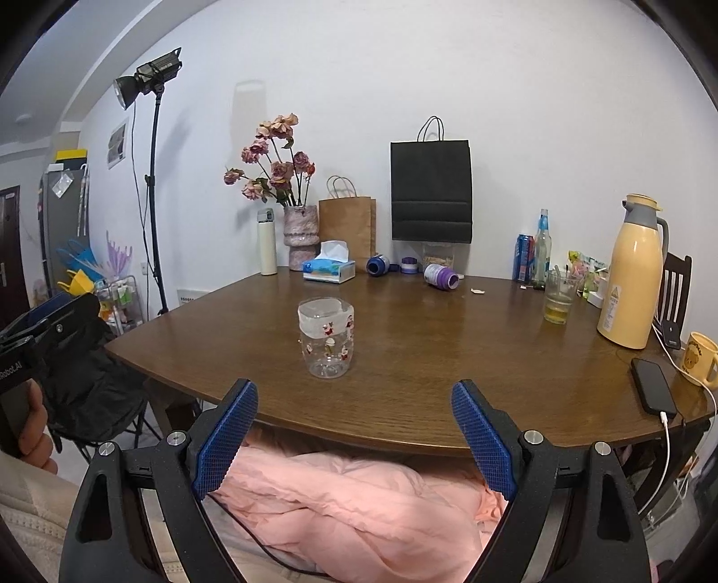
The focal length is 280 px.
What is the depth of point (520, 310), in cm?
57.2
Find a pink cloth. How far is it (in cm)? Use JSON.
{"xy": [359, 507], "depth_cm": 20.1}
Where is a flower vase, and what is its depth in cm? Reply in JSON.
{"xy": [301, 236], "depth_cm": 93.3}
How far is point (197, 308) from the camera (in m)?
0.607
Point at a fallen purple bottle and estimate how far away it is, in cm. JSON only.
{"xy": [442, 276], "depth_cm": 70.2}
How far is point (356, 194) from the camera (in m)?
0.937
